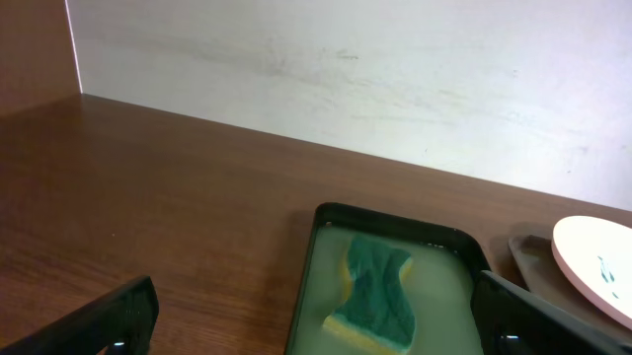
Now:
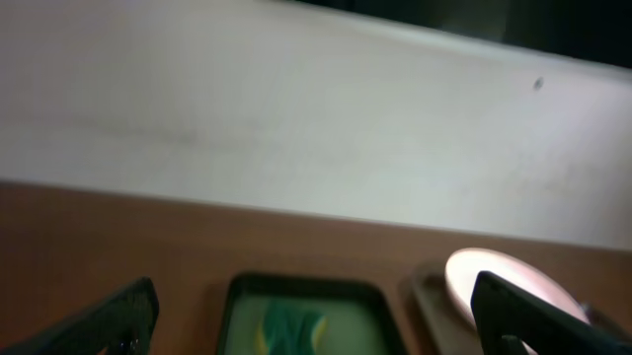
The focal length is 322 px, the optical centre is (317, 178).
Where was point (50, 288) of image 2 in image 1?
[156, 196]
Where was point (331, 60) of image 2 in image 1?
out of view
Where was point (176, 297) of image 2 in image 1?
[263, 219]
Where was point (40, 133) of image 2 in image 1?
[146, 61]
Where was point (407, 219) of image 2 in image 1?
[502, 176]
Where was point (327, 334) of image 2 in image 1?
[413, 276]
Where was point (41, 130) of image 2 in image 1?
[147, 58]
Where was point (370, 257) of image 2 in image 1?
[459, 210]
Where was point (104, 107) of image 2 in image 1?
[200, 36]
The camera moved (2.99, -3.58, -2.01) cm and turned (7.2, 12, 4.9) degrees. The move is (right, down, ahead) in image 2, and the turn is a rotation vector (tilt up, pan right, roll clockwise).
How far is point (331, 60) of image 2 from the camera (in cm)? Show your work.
In image 1: out of view, so can't triangulate
Depth ≈ 56.6 cm
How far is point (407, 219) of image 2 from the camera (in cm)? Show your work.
In image 1: (502, 176)
Lens distortion: small
Without the rotation = (502, 176) rotated by (-7.2, -12, -4.9) degrees = (422, 203)
Shift in y = 203 − 219 = -16 px
Pixels from centre = 203 − 178 = 25 px
Depth = (focal length × move down − pixels from centre × move ahead) / shift = (322 × (-3.58) − 25 × (-2.01)) / (-16) = (-1152.76 − (-50.25)) / (-16) = -1102.51 / (-16) = 68.9 cm
